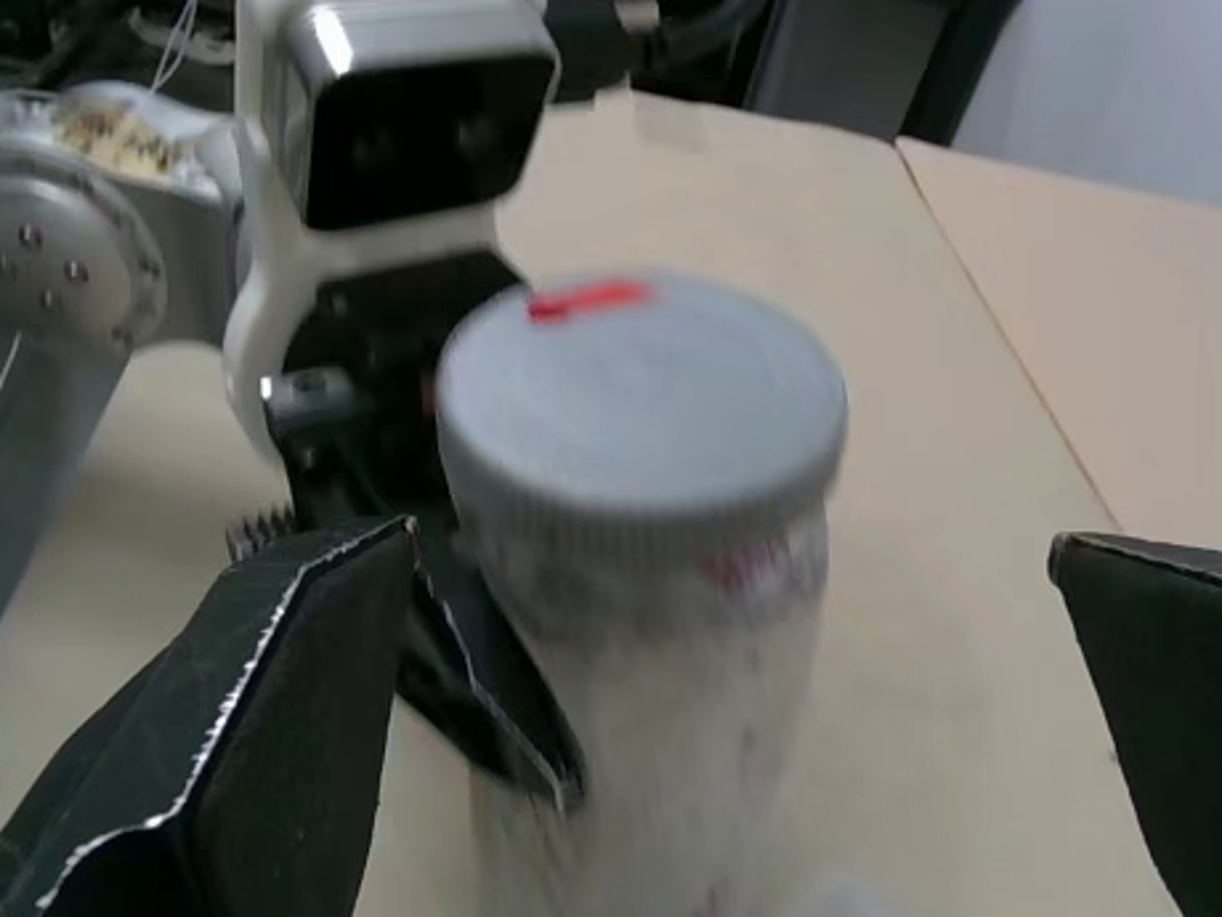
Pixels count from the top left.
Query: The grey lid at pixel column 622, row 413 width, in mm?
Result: 55
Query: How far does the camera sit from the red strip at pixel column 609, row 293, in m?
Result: 0.157
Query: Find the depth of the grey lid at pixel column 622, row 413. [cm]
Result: 13.8
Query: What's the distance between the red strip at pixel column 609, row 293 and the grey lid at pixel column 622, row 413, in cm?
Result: 2.6
